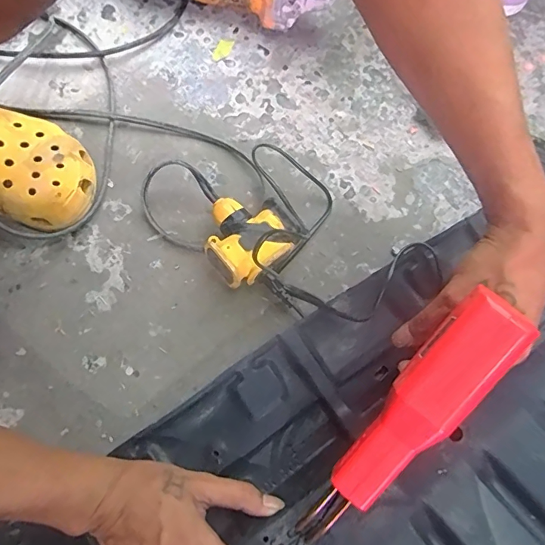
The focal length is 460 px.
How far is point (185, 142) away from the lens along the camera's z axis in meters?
0.522

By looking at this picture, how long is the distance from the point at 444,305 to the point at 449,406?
0.082 metres

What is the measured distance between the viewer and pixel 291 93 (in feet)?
1.828

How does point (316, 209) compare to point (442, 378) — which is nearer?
point (442, 378)

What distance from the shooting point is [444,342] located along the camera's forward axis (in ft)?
0.966

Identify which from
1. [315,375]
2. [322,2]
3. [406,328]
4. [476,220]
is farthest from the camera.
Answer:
[322,2]

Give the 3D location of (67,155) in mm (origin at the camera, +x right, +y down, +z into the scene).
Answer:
(-209, -119, 468)

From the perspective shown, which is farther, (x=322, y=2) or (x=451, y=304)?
(x=322, y=2)

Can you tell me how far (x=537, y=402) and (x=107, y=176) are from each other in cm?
47.0

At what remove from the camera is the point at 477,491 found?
1.186ft

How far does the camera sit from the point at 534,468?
0.361m

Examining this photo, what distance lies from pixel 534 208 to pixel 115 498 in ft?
1.162

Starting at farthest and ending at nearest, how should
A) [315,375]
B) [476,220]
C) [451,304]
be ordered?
[476,220] > [315,375] > [451,304]

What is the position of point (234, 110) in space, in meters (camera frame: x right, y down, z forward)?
(-0.045, -0.191, 0.542)

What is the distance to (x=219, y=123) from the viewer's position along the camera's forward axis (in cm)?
53.4

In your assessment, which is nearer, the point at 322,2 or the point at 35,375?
the point at 35,375

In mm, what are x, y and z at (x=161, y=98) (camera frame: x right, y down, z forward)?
(-132, -206, 545)

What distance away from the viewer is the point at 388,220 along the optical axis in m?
0.501

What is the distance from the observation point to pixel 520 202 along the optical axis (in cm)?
30.2

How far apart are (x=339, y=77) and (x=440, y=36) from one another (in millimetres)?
296

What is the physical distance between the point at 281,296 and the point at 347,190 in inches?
6.06

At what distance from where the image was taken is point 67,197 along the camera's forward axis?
450 millimetres

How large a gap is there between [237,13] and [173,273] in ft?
1.188
